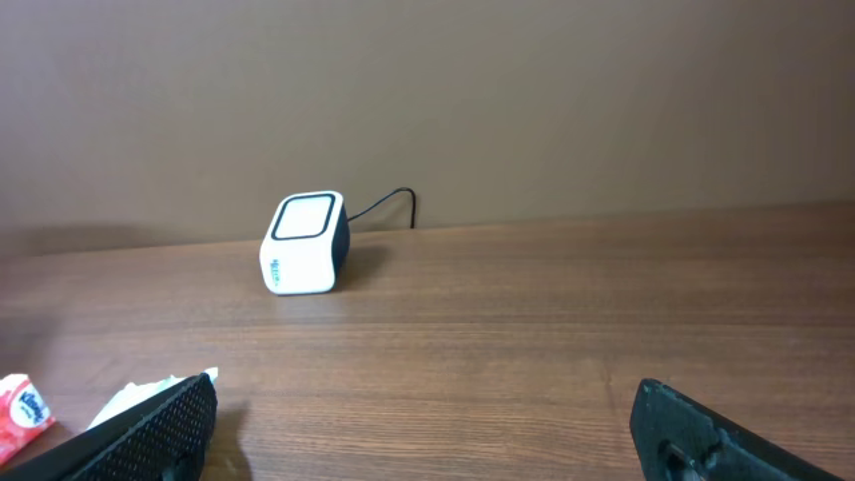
1. Estimate from the photo: is the white barcode scanner more than 20 centimeters from the gripper's fingertips in a straight line?
Yes
2. versus the white barcode scanner, is the long red packet farther or closer in camera depth?
Closer
3. Which side is the white barcode scanner on compared to the long red packet in the image, right or left?
Right
4. To be placed on the white barcode scanner, does the long red packet have to go down or up in the frame?
Up
